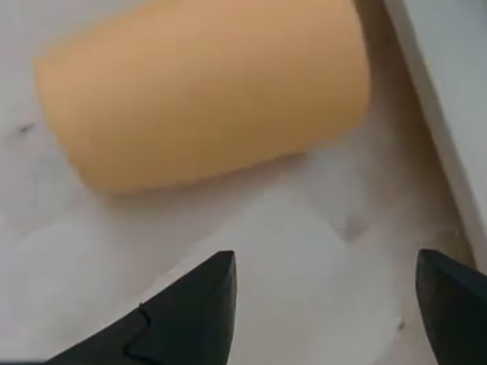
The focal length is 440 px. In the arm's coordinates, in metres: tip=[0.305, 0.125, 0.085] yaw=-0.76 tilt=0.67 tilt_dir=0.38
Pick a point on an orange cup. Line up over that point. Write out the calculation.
Orange cup: at (206, 71)
Where the gripper would land: (248, 288)
Offset right in the image ~ -0.029 m
Offset up in the image ~ 0.064 m
Image right, in the arm's axes = (cos(yaw), sin(yaw)) = (cos(-0.76), sin(-0.76)) = (0.725, -0.689)
Image up, in the arm's axes = (-sin(yaw), cos(yaw)) = (0.689, 0.725)
Move = offset right * image right + offset up * image up = -0.029 * (0.725, -0.689) + 0.064 * (0.689, 0.725) = (0.023, 0.066) m
Goal = tip + move = (0.305, 0.125) + (0.023, 0.066) = (0.328, 0.191) m
Length of the move = sqrt(0.023**2 + 0.066**2) = 0.070 m
Already lined up (within 0.02 m)? 0.070 >= 0.02, so no
